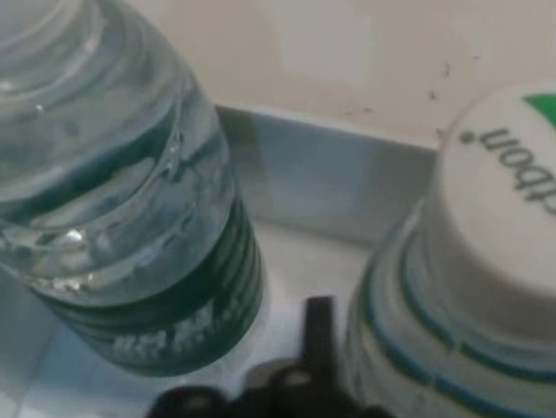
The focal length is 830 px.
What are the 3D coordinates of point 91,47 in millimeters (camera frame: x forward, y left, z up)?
(151, 33, 29)

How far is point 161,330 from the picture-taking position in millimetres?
221

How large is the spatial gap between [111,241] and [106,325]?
1.55 inches

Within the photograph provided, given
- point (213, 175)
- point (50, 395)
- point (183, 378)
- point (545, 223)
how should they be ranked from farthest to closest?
point (50, 395), point (183, 378), point (213, 175), point (545, 223)

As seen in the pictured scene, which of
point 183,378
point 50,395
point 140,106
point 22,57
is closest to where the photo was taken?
point 22,57

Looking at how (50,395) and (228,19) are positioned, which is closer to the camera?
(50,395)

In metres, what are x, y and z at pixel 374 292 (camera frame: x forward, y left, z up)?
(0.138, -0.016, -0.014)

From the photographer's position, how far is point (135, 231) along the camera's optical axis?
0.598 feet

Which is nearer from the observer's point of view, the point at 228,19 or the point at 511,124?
the point at 511,124

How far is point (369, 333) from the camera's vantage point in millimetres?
139

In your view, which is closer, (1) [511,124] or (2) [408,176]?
(1) [511,124]

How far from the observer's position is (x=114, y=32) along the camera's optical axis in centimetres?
15.7

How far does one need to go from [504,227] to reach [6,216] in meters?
0.11

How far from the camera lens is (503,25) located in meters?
0.35

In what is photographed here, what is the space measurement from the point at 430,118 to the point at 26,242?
0.20 m

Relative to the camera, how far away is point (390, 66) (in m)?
0.34

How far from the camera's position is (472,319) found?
11.4 centimetres

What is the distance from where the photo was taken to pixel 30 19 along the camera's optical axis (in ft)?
0.45

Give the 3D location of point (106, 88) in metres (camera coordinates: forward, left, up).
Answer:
(0.158, 0.032, 0.023)

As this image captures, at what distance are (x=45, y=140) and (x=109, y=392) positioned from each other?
15.2 cm

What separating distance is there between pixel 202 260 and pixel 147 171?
4.0cm

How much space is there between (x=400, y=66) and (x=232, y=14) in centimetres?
7.8

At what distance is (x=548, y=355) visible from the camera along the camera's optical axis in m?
0.12
